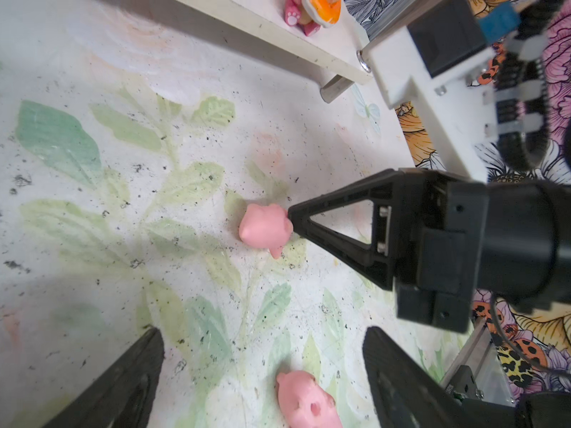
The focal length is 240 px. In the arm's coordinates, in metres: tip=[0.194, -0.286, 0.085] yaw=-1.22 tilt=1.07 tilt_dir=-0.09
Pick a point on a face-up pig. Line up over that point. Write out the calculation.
Face-up pig: at (265, 229)
Where the gripper would land: (187, 340)
Offset right in the image ≈ 0.039 m
Offset up in the image ≈ 0.068 m
Image right, in the arm's axes = (cos(yaw), sin(yaw)) = (cos(-1.22), sin(-1.22)) = (0.344, -0.939)
Image up, in the arm's axes = (-sin(yaw), cos(yaw)) = (0.939, 0.344)
Move = offset right × image right + offset up × image up = 0.039 × (0.344, -0.939) + 0.068 × (0.939, 0.344) = (0.077, -0.013) m
Target = tip + move = (0.194, -0.286) + (0.077, -0.013) = (0.271, -0.299) m
Length of the move = √(0.077² + (-0.013)²) = 0.078 m
Lined up to begin with (within 0.02 m)? 0.078 ≥ 0.02, so no
